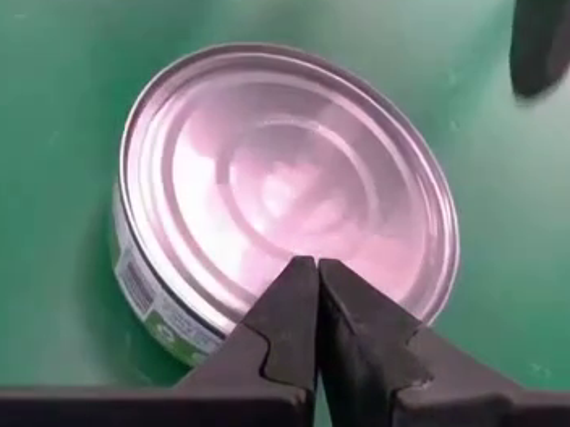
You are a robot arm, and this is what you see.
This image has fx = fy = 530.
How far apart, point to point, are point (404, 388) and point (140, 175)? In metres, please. 0.069 m
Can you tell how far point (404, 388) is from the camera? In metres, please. 0.059 m
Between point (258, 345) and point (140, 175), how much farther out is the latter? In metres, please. 0.038 m
